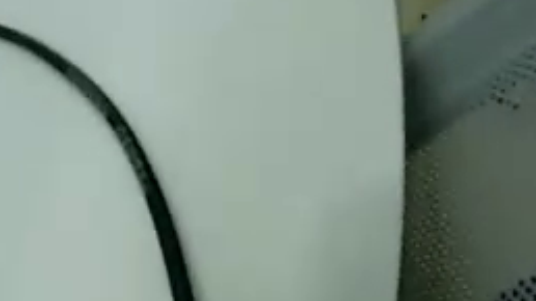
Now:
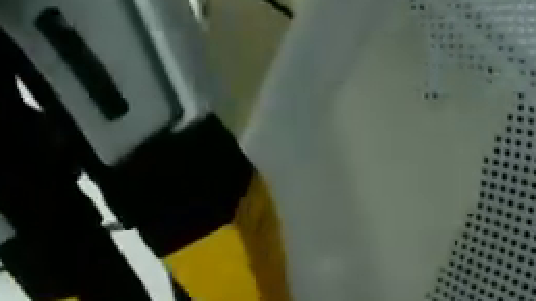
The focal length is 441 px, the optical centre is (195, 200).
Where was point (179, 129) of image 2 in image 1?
moved
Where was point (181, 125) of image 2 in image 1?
moved
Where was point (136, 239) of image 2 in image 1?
[243, 68]
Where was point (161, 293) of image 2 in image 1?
[273, 181]
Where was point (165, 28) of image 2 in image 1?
moved
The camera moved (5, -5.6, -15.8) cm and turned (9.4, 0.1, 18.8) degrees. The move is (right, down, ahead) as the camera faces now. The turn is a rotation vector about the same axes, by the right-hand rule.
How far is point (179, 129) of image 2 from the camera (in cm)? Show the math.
Match in image 1: it moved, so can't triangulate
Estimated depth ~ 8.6 cm
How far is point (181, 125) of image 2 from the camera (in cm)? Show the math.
Match in image 1: it moved, so can't triangulate
Estimated depth ~ 8.6 cm
